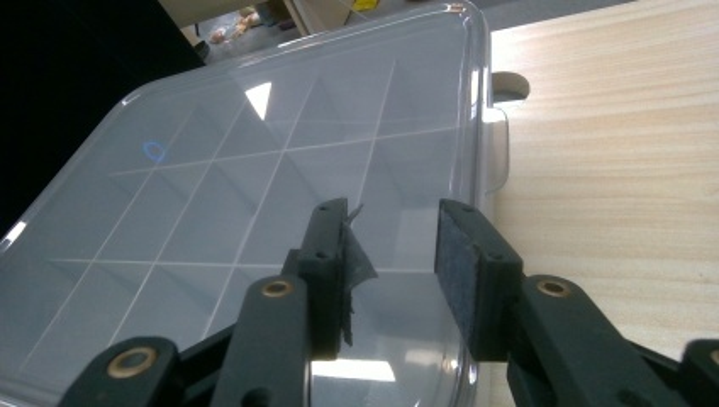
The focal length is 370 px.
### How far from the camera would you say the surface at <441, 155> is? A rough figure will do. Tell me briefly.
Approximately 179 millimeters.

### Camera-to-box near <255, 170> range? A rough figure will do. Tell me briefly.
227 millimeters, roughly.

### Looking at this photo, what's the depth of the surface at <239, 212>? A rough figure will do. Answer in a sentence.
Its depth is about 211 millimeters.

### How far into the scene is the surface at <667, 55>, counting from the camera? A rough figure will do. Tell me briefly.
Around 241 millimeters.

